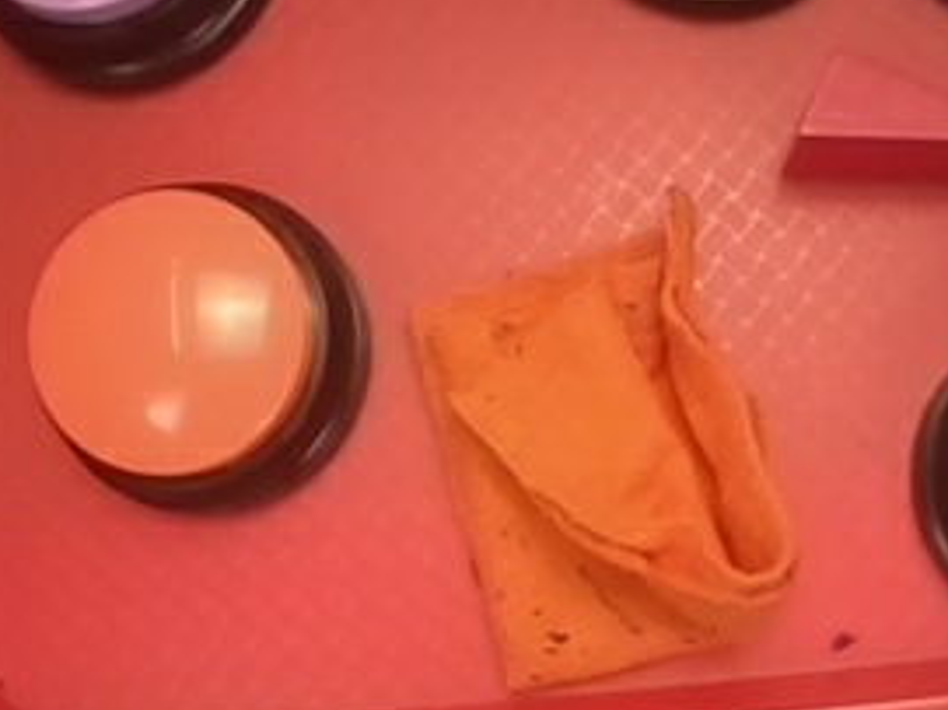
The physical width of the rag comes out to 7.9 centimetres.
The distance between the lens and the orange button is 27.6 centimetres.
